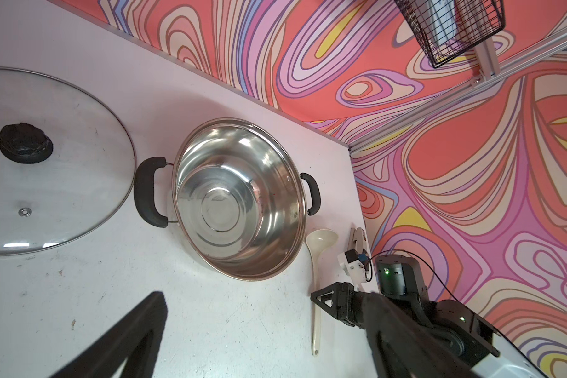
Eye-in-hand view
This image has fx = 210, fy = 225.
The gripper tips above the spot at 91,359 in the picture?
yes
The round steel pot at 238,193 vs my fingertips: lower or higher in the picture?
higher
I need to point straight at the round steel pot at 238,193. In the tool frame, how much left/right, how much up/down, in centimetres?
left by 6.2cm; down by 14.2cm
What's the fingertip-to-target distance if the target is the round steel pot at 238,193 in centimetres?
roughly 39.0cm
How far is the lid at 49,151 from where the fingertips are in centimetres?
roughly 35.3cm
